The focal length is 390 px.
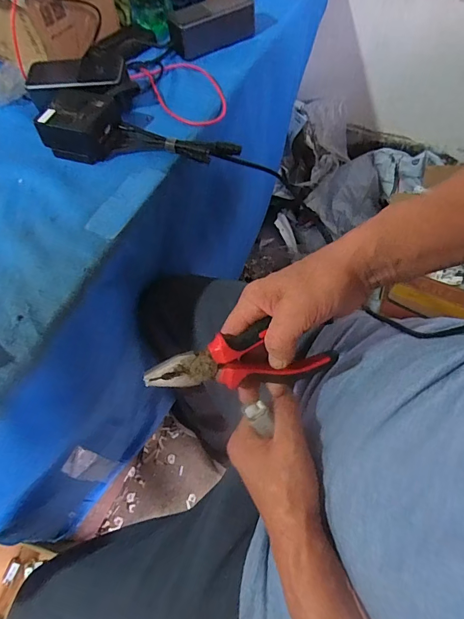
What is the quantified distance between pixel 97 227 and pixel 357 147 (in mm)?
855

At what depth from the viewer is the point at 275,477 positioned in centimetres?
30.0

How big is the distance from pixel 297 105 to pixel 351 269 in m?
0.792

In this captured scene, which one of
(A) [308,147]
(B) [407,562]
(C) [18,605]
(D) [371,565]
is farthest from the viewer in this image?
(A) [308,147]

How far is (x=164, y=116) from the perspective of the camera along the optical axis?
1.737 ft

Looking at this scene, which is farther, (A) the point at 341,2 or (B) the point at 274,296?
(A) the point at 341,2

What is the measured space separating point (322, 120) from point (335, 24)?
19.1 centimetres

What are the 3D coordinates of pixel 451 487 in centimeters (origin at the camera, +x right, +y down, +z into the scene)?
(12.6, 10.2, 22.3)

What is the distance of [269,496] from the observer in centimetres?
30.1

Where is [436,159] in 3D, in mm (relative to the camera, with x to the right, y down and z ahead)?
(501, -367, 954)

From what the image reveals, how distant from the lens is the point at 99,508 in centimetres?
85.2

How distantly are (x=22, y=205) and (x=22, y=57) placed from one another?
0.848ft

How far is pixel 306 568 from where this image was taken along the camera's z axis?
0.881ft

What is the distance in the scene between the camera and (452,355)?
11.03 inches

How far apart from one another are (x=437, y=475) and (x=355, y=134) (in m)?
0.981

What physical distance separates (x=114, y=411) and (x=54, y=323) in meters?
0.286

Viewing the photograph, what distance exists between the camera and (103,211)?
1.464ft

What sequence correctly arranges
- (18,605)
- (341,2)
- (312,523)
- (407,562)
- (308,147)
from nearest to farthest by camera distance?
(407,562) < (312,523) < (18,605) < (341,2) < (308,147)

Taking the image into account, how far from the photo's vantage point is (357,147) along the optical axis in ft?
3.433

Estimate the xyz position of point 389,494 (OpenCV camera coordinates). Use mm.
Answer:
(101, 119, 250)

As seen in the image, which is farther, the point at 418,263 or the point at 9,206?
the point at 9,206

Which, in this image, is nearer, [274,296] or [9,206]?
[274,296]

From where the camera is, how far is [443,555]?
20.9 centimetres
